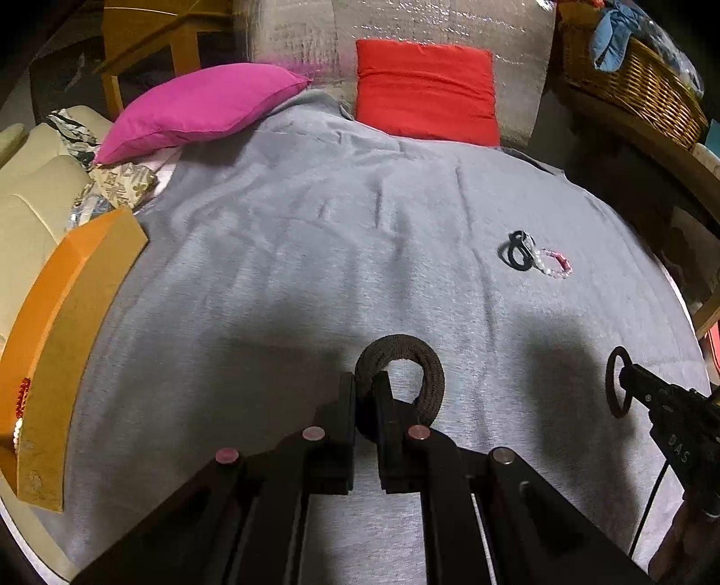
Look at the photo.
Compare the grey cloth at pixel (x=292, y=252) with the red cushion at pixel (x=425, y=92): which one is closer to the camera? the grey cloth
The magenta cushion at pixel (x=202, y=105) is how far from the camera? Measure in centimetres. 29 cm
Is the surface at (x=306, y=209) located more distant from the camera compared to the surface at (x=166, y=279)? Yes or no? yes
